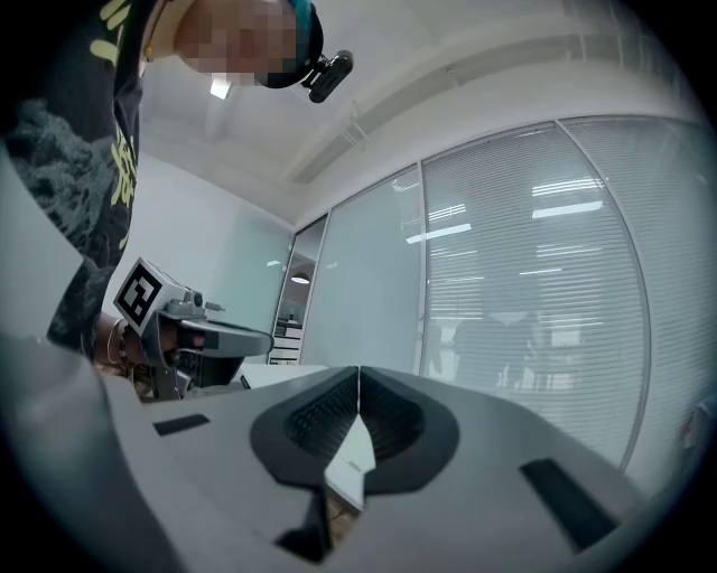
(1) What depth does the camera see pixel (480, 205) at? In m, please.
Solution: around 0.7 m
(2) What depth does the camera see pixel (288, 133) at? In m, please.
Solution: around 2.2 m
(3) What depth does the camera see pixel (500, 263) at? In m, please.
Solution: around 0.6 m
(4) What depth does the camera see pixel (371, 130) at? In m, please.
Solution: around 2.1 m
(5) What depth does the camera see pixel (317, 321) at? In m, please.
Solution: around 1.4 m
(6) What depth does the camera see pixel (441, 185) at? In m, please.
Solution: around 0.9 m
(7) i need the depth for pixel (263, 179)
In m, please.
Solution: around 2.4 m
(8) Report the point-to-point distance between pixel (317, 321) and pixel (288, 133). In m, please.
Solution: around 3.1 m
